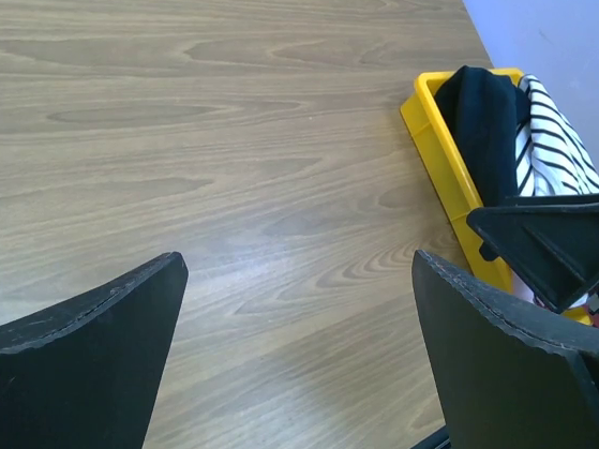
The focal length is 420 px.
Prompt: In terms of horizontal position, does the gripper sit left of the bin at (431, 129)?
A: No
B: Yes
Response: B

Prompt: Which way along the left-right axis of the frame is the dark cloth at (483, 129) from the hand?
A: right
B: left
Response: A

